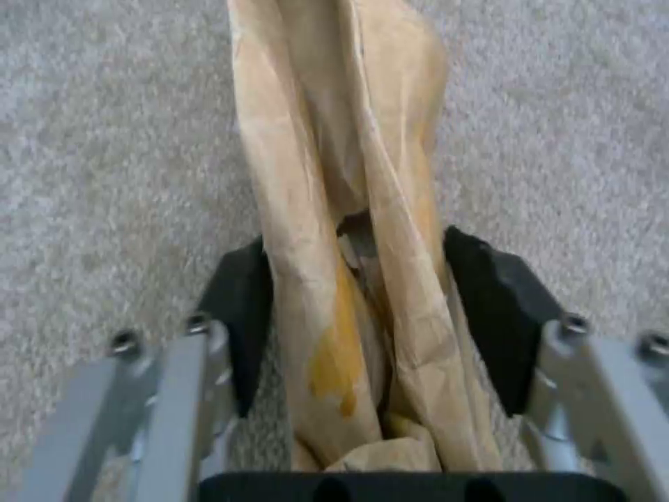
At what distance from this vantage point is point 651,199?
0.643 ft

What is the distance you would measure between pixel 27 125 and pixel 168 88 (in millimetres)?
59

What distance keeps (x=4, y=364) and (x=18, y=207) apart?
48 mm

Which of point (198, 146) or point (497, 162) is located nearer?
point (198, 146)

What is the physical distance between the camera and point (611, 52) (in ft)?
0.77

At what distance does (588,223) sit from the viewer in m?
0.18

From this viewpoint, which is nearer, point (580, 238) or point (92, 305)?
point (92, 305)

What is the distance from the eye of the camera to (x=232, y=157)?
15.8cm

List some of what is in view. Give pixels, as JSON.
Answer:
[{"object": "crumpled paper bag", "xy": [348, 280]}]

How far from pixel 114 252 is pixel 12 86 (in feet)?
0.26

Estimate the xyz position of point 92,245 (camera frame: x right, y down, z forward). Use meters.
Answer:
(-0.099, -0.002, 0.136)

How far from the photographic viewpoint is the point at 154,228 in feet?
0.47

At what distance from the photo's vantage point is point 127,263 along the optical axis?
136mm

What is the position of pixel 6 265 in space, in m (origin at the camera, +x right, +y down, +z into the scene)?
(-0.126, 0.004, 0.129)

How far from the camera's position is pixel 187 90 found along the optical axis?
166 millimetres

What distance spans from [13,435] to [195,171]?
0.10 m

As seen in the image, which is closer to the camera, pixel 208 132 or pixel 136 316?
pixel 136 316

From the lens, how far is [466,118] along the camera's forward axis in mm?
193
